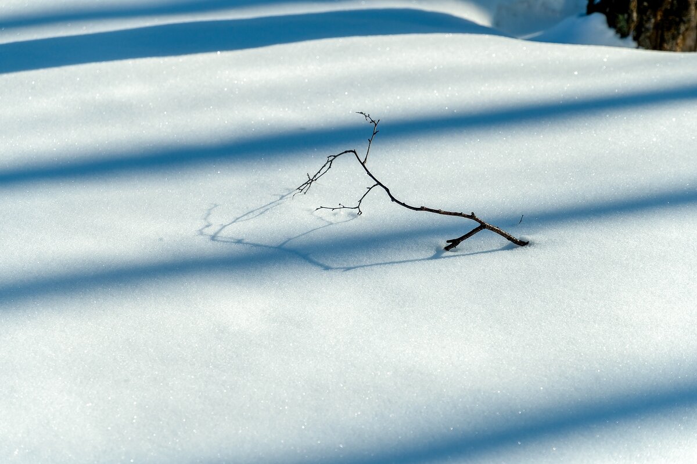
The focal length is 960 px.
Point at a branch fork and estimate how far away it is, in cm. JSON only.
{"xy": [394, 199], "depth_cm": 136.9}
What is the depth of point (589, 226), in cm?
144.3
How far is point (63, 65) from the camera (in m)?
1.868
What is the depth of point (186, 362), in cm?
122.8
